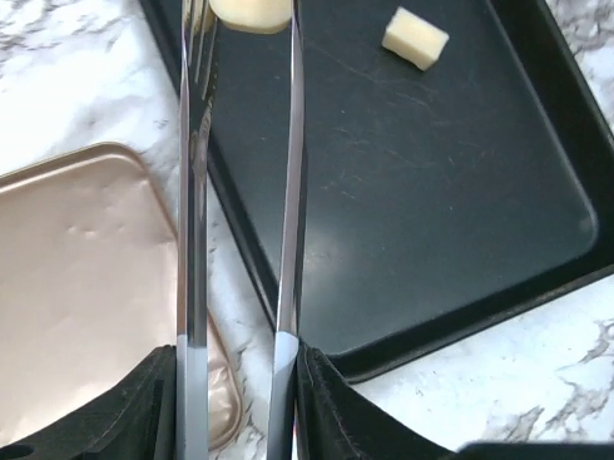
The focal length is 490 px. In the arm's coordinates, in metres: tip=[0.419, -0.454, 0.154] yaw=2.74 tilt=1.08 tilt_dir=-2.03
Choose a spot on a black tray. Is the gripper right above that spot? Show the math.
Black tray: pixel (475, 196)
Where the gripper would land: (224, 377)
Error right in the picture ≈ 0.155 m
Error up in the picture ≈ 0.113 m
Picture right, in the arm's axes = (cos(yaw), sin(yaw)) = (cos(2.74), sin(2.74)) = (-0.920, 0.391)
Picture up, in the arm's axes = (-sin(yaw), cos(yaw)) = (-0.391, -0.920)
Move = error right * picture right + error up * picture up = 0.155 * (-0.920, 0.391) + 0.113 * (-0.391, -0.920) = (-0.187, -0.043) m
New position = tip + move = (0.419, -0.454) + (-0.187, -0.043) = (0.232, -0.497) m
Length of the move = sqrt((-0.187)^2 + (-0.043)^2) = 0.192 m
Lined up (within 0.02 m)? 0.192 >= 0.02, so no
